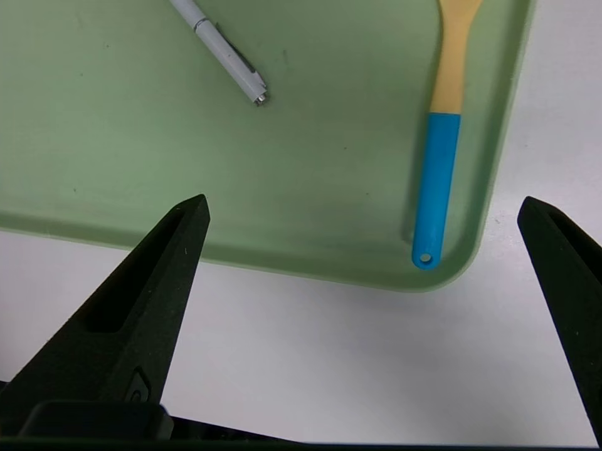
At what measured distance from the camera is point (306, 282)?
24.5 cm

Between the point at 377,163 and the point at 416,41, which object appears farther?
the point at 377,163

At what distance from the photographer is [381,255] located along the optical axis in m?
0.228

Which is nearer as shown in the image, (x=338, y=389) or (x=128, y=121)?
(x=128, y=121)

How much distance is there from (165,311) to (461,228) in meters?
0.166

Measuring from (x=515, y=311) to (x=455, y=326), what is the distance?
0.113ft

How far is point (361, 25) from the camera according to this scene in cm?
19.3

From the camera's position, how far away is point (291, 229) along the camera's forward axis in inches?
9.21

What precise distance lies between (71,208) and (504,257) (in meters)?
0.258

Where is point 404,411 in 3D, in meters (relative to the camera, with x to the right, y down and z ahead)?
(0.067, 0.121, 0.259)

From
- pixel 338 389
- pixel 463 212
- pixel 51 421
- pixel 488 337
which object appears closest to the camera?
pixel 51 421

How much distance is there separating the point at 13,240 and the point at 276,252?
7.12 inches

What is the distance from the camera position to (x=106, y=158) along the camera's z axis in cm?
24.4

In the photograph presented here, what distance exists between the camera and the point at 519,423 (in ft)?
0.799

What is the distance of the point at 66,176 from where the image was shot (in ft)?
0.835

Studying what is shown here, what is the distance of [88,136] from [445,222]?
0.207m

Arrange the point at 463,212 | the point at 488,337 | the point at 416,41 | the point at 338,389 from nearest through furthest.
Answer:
the point at 416,41, the point at 463,212, the point at 488,337, the point at 338,389

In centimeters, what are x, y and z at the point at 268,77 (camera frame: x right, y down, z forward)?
(-1.6, -7.5, 21.0)

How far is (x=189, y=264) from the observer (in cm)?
11.4

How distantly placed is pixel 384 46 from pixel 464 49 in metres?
0.037

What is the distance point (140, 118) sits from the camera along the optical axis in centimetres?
23.2

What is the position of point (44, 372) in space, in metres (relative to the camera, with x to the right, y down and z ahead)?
(-0.044, 0.025, 0.072)

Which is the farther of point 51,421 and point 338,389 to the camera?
point 338,389
